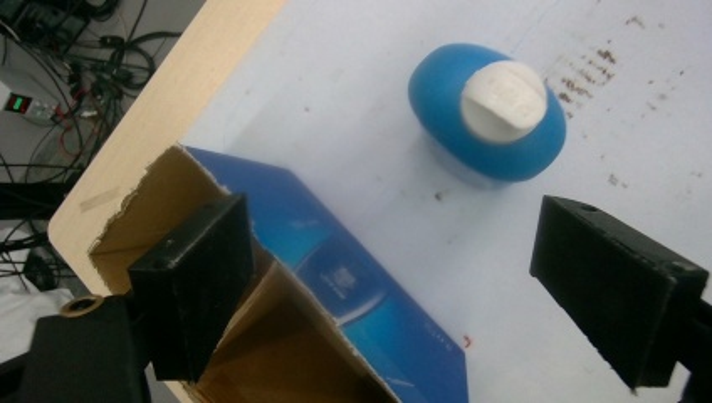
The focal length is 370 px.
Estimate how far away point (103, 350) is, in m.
0.06
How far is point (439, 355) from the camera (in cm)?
27.8
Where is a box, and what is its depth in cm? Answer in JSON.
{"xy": [351, 323], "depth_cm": 20.8}
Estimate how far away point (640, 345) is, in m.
0.07
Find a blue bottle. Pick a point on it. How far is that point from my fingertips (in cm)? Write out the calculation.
Where the fingertips would meet: at (387, 225), depth ≈ 11.4 cm
Blue bottle: at (487, 111), depth ≈ 14.1 cm
Forward = object depth - fingertip depth = 14.1 - 11.4 = 2.7 cm
Right of the fingertips ≈ 4.1 cm
Down from the fingertips ≈ -4.2 cm
Total distance = √(forward² + right² + down²) = √(2.7² + 4.1² + (-4.2)²) = 6.5 cm
